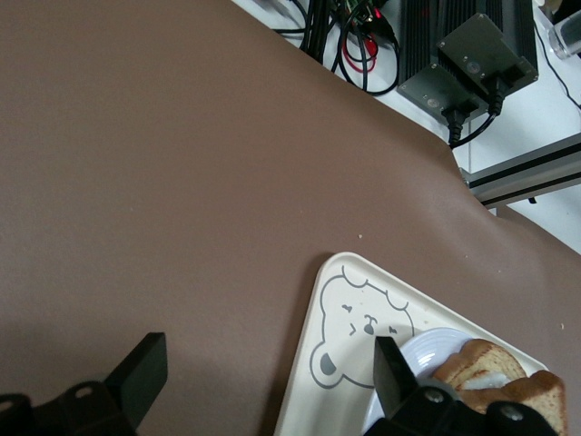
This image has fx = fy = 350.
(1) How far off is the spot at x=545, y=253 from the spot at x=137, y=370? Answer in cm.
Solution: Roughly 60.5 cm
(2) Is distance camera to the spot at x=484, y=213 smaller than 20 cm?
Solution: No
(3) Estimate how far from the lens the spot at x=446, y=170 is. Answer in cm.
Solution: Roughly 43.3 cm
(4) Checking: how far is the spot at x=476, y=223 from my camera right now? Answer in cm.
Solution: Roughly 44.4 cm
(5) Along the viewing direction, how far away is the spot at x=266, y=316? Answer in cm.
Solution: Roughly 26.6 cm
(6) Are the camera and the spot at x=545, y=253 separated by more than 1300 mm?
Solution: No
